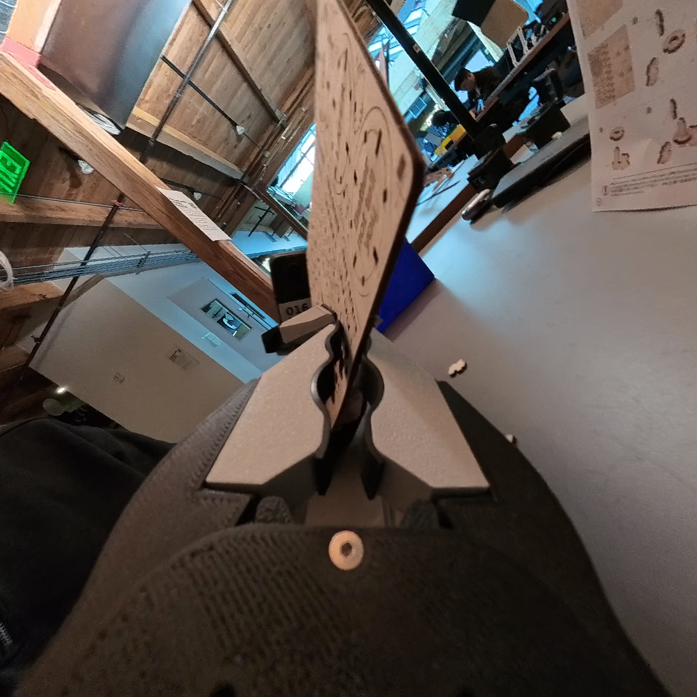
The camera depth at the blue bin at [405, 286] is forty-nine centimetres.
Measured from the camera, the printed instruction page at [641, 113] is twenty centimetres away.
Of the wooden sheet at [358, 170] and pixel [520, 508], the more distant from the viewpoint is the wooden sheet at [358, 170].
The depth of pixel [232, 248] exceeds that of pixel [528, 196] by one hundred fifty-five centimetres.
The bench at [547, 339] has a depth from the camera of twenty centimetres.
